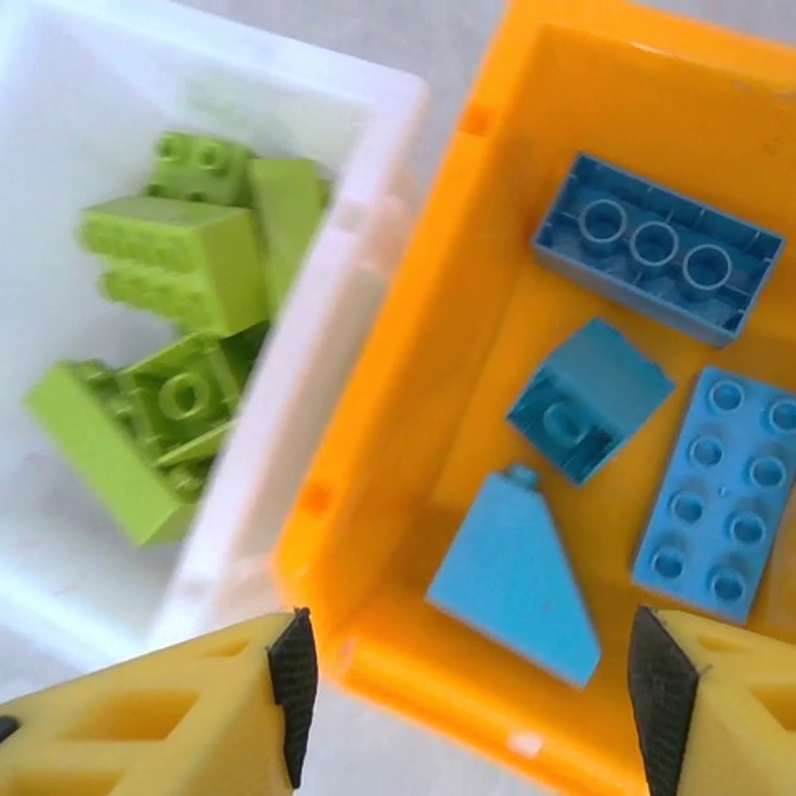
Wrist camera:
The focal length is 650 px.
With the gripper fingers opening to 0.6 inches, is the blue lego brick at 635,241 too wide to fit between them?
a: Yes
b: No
a
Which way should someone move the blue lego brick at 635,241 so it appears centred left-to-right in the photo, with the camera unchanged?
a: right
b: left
b
